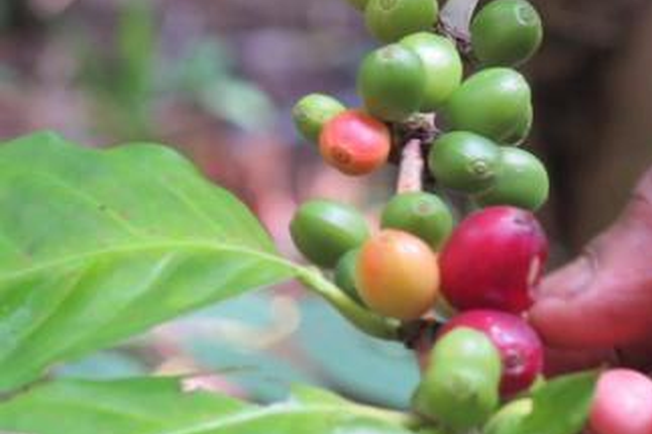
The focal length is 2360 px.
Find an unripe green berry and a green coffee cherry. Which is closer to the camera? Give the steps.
Unripe green berry: at (489, 103), depth ≈ 36.0 cm
Green coffee cherry: at (459, 380), depth ≈ 31.1 cm
Comparison: 31.1 < 36.0
Closer to the camera: green coffee cherry
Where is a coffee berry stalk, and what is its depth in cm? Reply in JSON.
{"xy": [449, 172], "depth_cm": 35.4}
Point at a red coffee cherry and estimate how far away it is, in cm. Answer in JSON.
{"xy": [493, 261], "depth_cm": 33.8}
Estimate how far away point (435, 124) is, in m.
0.377
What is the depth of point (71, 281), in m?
0.346
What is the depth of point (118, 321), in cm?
33.7
